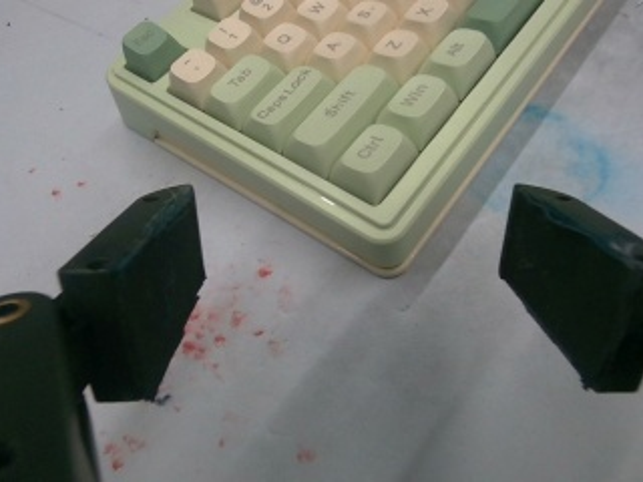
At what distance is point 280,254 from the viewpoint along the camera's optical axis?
0.15 meters

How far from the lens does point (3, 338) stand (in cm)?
6.6

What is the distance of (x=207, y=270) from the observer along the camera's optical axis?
0.15m

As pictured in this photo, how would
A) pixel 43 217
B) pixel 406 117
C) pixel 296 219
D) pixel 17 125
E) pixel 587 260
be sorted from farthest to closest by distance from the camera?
pixel 17 125
pixel 43 217
pixel 296 219
pixel 406 117
pixel 587 260

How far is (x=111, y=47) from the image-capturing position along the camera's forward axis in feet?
0.79

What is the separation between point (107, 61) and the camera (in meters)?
0.23

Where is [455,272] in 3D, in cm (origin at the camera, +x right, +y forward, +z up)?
(4.1, 13.3, -1.0)

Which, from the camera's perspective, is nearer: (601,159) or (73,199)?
(601,159)

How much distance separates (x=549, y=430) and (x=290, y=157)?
104 mm

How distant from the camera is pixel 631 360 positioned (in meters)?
0.07

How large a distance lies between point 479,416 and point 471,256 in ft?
0.15

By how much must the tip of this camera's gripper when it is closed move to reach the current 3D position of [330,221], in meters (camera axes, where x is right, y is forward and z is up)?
(-0.004, 0.023, 0.001)

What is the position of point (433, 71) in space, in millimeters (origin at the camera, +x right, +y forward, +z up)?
(36, 139, 54)

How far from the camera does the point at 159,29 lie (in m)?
0.17

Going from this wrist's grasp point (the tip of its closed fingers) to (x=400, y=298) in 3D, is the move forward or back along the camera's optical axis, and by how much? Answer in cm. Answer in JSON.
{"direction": "forward", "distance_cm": 2.5}

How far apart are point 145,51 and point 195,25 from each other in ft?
0.09

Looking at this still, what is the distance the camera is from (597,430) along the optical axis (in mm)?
104

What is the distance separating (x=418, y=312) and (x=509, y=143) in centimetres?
7.0

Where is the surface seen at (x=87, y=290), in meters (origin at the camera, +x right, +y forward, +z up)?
(-0.038, 0.072, -0.008)

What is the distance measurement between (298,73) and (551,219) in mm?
97

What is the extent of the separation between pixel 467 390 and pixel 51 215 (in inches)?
6.87

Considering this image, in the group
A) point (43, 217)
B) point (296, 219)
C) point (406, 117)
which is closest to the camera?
point (406, 117)

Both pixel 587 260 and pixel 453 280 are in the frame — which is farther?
pixel 453 280

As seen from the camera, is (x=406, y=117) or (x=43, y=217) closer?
(x=406, y=117)

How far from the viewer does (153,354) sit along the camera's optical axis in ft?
0.27

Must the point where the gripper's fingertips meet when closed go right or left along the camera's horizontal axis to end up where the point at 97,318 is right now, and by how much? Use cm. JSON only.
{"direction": "left", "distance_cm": 4.4}

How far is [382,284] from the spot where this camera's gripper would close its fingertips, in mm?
36
